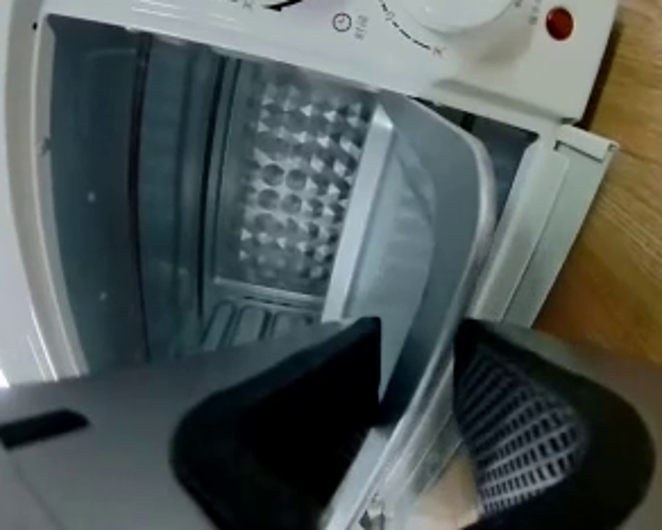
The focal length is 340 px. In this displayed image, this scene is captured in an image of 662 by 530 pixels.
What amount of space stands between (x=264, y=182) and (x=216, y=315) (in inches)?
6.76

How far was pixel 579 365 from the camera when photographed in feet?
0.225

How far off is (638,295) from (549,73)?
0.090 m

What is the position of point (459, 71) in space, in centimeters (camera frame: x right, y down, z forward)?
(4.1, -6.3, 9.5)

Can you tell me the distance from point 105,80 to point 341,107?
0.236m

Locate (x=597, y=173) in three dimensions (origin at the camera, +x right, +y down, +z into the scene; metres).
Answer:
(0.087, -0.025, 0.087)

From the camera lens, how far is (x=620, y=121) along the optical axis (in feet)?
0.330

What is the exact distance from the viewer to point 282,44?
95 millimetres

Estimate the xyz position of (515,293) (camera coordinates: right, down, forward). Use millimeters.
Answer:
(74, 15, 131)

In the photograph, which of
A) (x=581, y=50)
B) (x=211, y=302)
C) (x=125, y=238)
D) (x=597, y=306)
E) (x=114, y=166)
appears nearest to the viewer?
(x=581, y=50)

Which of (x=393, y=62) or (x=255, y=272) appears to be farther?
(x=255, y=272)

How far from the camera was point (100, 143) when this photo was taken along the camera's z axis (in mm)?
170

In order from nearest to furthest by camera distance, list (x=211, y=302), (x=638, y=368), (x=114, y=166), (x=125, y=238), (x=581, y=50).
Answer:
(x=638, y=368), (x=581, y=50), (x=114, y=166), (x=125, y=238), (x=211, y=302)

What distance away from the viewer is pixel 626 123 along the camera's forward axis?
0.097 metres

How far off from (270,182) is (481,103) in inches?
12.15

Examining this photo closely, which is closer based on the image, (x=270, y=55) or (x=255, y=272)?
(x=270, y=55)

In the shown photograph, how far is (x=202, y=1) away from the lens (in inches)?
3.45

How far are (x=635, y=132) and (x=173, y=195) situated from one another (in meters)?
0.366

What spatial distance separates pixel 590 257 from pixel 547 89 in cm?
7.6

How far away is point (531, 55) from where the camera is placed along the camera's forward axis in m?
0.088

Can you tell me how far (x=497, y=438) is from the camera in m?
0.086

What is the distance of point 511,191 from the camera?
135 millimetres

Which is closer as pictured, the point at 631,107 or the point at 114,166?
the point at 631,107
